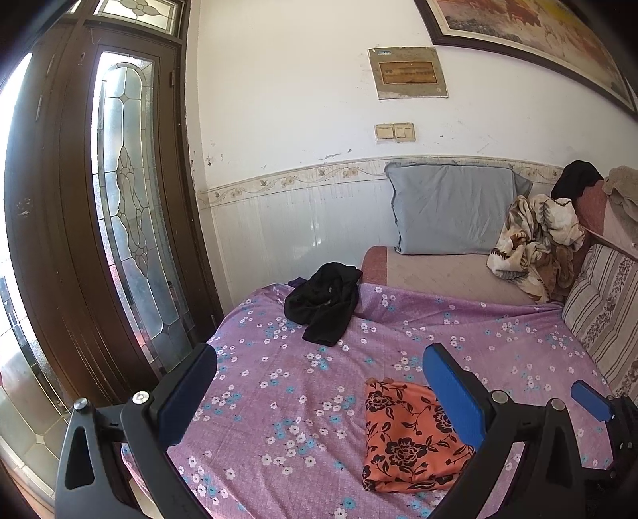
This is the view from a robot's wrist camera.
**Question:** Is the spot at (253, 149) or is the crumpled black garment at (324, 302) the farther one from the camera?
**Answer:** the spot at (253, 149)

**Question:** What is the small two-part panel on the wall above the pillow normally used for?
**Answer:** Switching lights on and off

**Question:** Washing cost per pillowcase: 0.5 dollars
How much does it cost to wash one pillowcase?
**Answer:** Washing one pillowcase costs 0.5 dollars.

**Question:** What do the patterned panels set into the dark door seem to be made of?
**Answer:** They seem to be made of decorative leaded glass.

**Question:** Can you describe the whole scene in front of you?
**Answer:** I see a room with white walls, a dark door with decorative panels, and a large surface covered by a purple floral sheet. A folded orange cloth with a black flower pattern and a crumpled black cloth lie on the sheet, with cushions and more fabric piled behind. A framed picture hangs high on the wall, and black gripper parts with blue pads show at the bottom of the view.

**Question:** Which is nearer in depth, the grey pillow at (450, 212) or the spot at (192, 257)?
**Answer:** the grey pillow at (450, 212)

